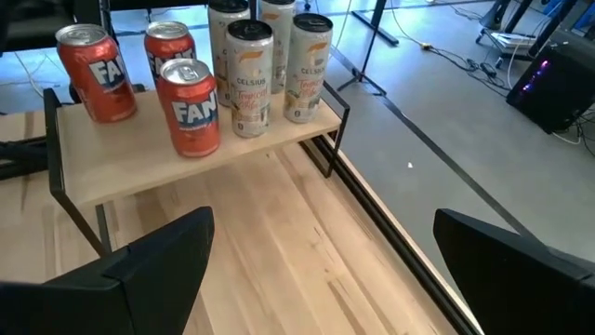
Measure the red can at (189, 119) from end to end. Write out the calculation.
Real size ≈ 12.2 cm
Edge pixels: (184, 59), (192, 156)
Apparent size = √((192 − 184)² + (156 − 59)²) = 97 px
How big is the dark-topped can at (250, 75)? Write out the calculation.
Real size ≈ 15.8 cm
Edge pixels: (250, 20), (250, 137)
Apparent size = 137 − 20 = 117 px
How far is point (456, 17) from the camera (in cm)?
383.1
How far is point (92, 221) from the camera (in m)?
0.486
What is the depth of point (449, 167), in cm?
195.9
